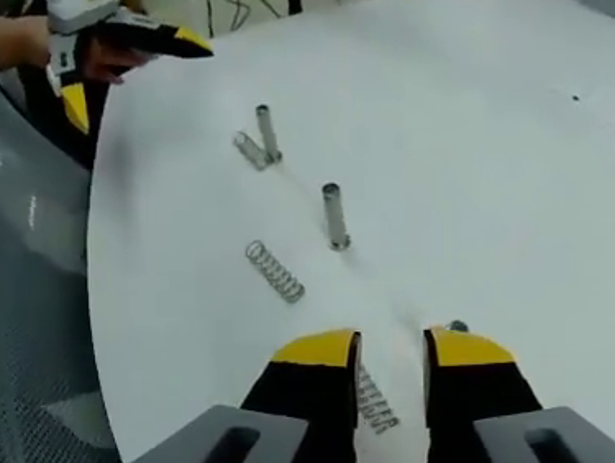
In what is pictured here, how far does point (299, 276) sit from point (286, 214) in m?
0.060

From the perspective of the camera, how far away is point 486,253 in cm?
22.9

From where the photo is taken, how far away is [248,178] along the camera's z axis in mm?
317

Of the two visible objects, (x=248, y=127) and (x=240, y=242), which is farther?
(x=248, y=127)

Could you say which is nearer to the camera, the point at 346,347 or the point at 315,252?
the point at 346,347

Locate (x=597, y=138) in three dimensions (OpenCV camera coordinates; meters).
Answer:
(0.321, -0.096, 0.279)

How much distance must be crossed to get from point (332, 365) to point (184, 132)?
0.363 metres

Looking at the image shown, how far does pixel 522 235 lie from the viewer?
231mm

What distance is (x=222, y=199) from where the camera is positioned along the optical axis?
0.305m

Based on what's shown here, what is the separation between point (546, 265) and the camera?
21.2cm

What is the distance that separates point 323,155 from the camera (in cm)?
32.1

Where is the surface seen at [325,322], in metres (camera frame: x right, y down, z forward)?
(0.010, 0.059, 0.222)

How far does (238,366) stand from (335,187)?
131 mm

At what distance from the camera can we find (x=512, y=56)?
412mm

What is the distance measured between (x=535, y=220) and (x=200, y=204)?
0.287 metres

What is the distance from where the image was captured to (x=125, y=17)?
27.2cm

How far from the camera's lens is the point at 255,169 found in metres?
0.324

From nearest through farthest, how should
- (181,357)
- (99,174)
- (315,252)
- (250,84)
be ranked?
(181,357) < (315,252) < (99,174) < (250,84)

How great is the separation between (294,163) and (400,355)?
19.7cm

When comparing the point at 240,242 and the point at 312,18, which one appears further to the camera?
the point at 312,18

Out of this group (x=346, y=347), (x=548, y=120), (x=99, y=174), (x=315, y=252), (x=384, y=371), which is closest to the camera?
(x=346, y=347)

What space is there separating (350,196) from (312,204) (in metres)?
0.032

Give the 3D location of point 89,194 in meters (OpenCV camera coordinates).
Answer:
(-0.264, -0.032, 0.356)
